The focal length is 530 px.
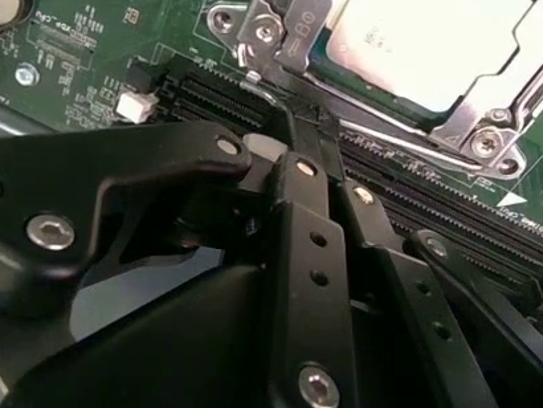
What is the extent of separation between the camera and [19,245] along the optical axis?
65 millimetres

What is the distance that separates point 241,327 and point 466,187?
110 mm

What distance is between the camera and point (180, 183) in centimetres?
9.8

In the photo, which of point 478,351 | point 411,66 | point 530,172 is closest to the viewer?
point 478,351

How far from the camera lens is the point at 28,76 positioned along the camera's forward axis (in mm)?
165

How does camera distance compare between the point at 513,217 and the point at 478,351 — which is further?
the point at 513,217

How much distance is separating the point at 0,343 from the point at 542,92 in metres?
0.136

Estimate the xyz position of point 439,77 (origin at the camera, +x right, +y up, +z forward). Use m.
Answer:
(0.044, 0.033, 0.137)

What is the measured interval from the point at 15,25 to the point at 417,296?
142 millimetres

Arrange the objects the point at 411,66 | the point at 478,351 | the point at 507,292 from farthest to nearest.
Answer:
1. the point at 507,292
2. the point at 411,66
3. the point at 478,351

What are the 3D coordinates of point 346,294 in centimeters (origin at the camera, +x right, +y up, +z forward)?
(1.2, -1.4, 8.3)

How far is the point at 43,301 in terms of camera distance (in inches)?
2.68

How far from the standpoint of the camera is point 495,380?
100 mm

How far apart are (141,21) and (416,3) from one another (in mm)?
78

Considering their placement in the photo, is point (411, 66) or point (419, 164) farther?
point (419, 164)

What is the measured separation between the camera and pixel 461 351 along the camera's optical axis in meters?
0.083

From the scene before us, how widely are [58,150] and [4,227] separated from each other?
2.0 cm

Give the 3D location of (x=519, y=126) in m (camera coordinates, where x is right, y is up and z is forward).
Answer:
(0.068, 0.021, 0.143)

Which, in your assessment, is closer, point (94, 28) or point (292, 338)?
point (292, 338)

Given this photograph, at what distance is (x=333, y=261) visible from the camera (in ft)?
0.294

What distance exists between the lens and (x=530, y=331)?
0.103m

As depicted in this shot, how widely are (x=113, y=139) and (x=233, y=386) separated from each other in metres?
0.048

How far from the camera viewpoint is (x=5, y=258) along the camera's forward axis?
64 millimetres
